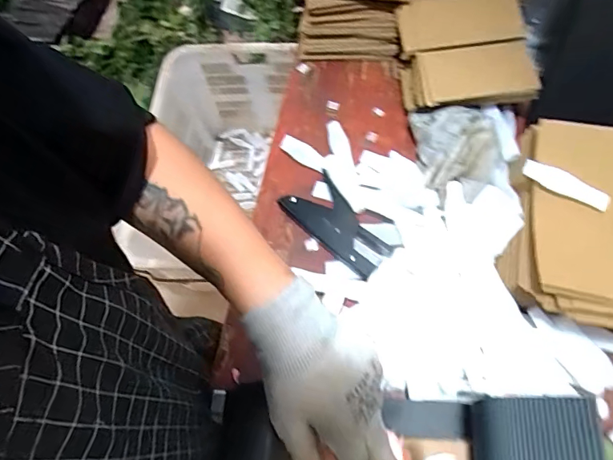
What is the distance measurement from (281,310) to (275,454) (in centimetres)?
12.8

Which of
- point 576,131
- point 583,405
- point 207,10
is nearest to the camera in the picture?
point 583,405

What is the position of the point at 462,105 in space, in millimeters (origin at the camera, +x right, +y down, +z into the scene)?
(203, -162, 571)

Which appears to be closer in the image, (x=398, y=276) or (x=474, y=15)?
(x=398, y=276)

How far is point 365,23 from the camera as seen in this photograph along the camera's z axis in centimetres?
64.9

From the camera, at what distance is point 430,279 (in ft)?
1.642

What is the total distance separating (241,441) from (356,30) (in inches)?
22.03

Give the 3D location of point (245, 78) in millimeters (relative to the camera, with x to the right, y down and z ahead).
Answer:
(-196, -493, 1485)

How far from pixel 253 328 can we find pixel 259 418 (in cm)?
9.5

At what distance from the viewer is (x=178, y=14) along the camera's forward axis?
6.363ft

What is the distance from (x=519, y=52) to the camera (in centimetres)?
57.8

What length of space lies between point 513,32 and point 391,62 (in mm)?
174

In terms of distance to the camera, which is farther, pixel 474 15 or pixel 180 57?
pixel 180 57

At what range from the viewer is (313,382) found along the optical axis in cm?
29.7

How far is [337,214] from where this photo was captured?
569 millimetres

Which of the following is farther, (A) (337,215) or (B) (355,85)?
(B) (355,85)

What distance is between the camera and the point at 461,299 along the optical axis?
484mm

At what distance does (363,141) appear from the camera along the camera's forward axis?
2.056 ft

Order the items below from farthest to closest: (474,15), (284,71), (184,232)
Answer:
(284,71) → (474,15) → (184,232)

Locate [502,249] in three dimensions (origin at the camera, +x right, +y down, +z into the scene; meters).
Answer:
(0.217, 0.022, 0.484)

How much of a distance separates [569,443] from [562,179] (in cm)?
28.6

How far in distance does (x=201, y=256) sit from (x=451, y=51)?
43.6 centimetres

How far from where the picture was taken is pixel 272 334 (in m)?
0.296
